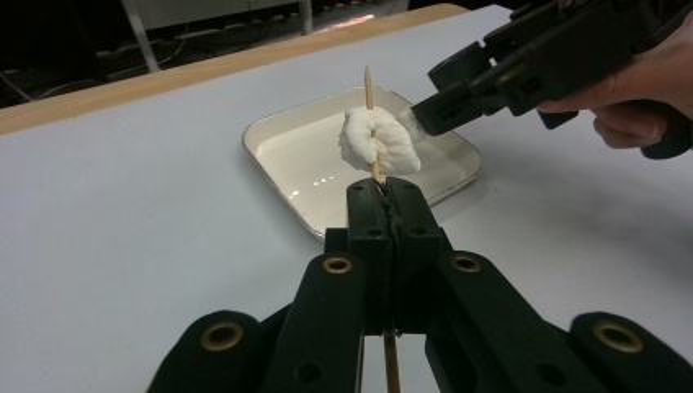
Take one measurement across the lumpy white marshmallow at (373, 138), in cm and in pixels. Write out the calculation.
True span ≈ 2.2 cm
Opposite edges: (340, 132), (412, 147)
Span in pixels = sqrt((412 - 340)^2 + (147 - 132)^2) = 74 px
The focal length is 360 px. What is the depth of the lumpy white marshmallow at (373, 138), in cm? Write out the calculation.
Depth = focal length * true span / span in pixels = 360 * 2.2 / 74 = 10.7 cm
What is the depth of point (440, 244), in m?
0.08
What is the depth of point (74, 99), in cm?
39.5
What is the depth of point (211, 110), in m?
0.35
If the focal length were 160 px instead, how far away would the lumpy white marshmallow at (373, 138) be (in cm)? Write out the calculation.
Depth = focal length * true span / span in pixels = 160 * 2.2 / 74 = 4.8 cm
